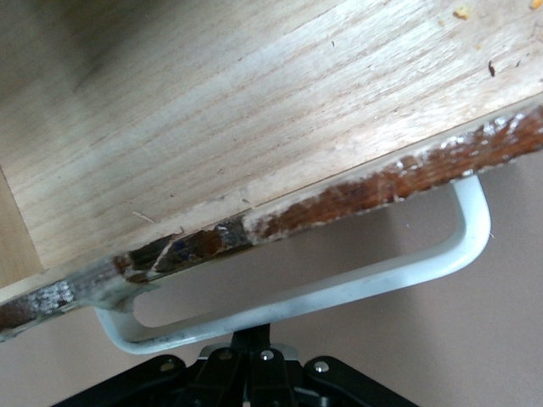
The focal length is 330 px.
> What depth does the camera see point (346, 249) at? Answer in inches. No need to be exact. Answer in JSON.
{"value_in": 10}
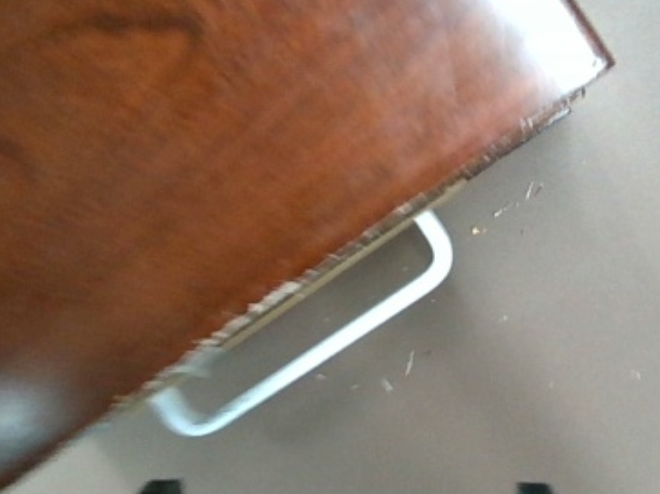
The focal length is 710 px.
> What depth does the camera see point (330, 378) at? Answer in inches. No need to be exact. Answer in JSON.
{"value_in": 20}
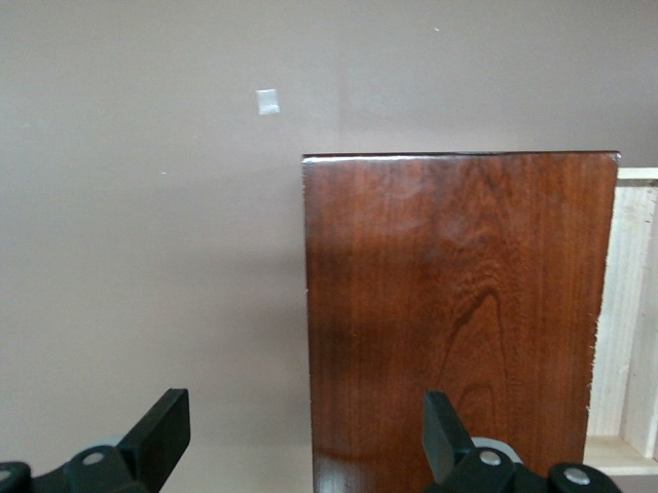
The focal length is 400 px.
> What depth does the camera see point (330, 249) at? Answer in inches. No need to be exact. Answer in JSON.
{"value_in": 13}
